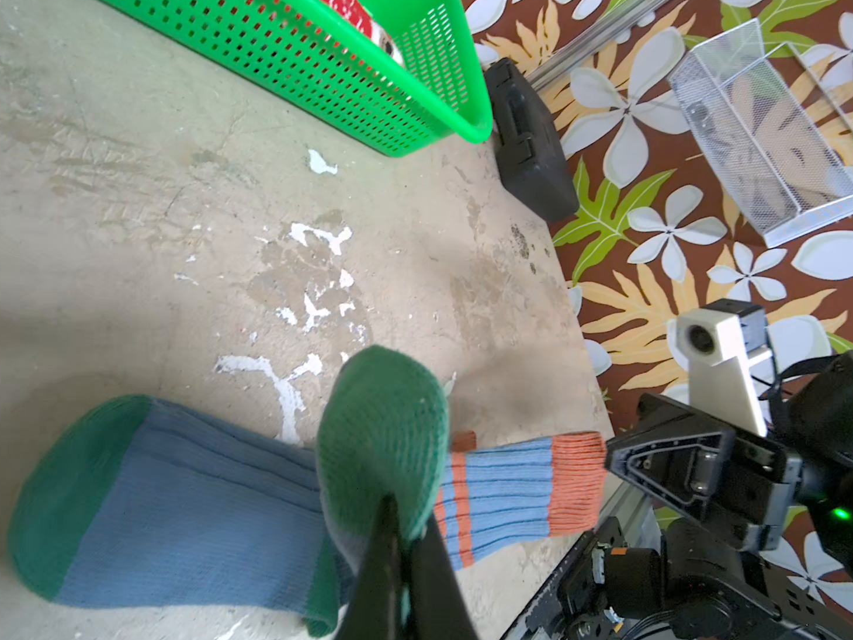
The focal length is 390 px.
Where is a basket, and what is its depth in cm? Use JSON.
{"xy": [796, 171], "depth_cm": 57.3}
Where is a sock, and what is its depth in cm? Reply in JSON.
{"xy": [169, 507], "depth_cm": 17.6}
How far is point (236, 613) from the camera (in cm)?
19.0
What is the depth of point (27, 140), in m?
0.184
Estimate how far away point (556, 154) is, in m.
0.710
